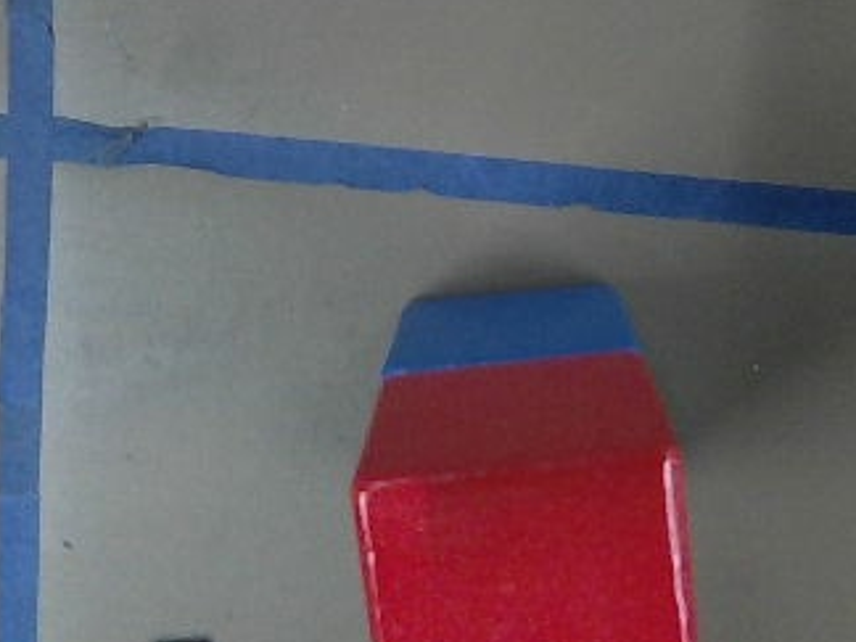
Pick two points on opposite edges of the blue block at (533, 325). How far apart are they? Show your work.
Physical span ~ 4.8 cm
Edges: (394, 339), (628, 316)
Span in the image = sqrt((628 - 394)**2 + (339 - 316)**2) = 235 px
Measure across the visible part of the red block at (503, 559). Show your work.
Physical span ~ 4.8 cm
Edges: (364, 573), (688, 542)
Span in the image = sqrt((688 - 364)**2 + (573 - 542)**2) = 325 px
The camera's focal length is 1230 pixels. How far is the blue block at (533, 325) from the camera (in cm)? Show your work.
Depth = focal length * physical span / span in the image = 1230 * 4.8 / 235 = 25.1 cm
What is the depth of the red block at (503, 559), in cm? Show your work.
Depth = focal length * physical span / span in the image = 1230 * 4.8 / 325 = 18.2 cm
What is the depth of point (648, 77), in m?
0.266
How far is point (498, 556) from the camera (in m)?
0.182
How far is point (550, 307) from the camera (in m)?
0.260
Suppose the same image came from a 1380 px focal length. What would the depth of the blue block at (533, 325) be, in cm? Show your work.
Depth = focal length * physical span / span in the image = 1380 * 4.8 / 235 = 28.2 cm
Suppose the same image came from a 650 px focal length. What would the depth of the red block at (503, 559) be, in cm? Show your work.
Depth = focal length * physical span / span in the image = 650 * 4.8 / 325 = 9.6 cm
